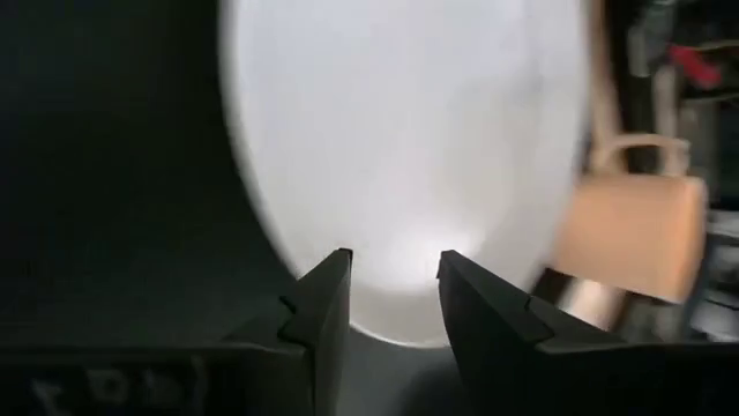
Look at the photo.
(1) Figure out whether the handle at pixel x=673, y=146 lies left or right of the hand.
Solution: The answer is right.
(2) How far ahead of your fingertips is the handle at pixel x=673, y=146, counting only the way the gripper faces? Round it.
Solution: I'd say 0.18 m.
